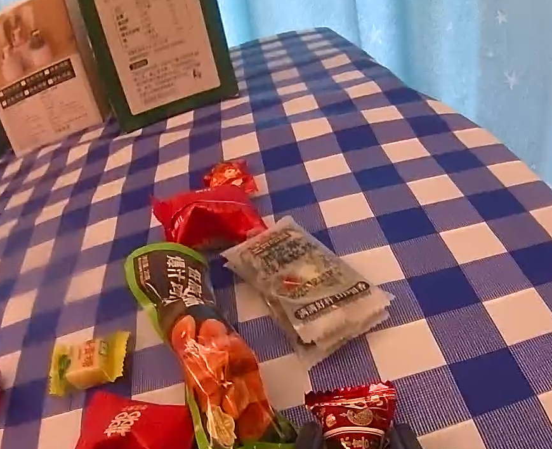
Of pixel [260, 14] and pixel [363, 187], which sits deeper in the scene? Pixel [260, 14].
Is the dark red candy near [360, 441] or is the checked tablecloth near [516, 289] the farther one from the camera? The checked tablecloth.
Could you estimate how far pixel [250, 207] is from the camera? Approx. 11 inches.
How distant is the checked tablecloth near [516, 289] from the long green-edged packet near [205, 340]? Approx. 6 inches.
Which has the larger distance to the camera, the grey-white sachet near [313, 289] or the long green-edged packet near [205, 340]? The grey-white sachet.
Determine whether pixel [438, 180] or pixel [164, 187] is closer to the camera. Pixel [438, 180].
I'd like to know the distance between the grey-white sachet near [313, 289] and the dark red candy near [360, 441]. Approx. 3 inches.
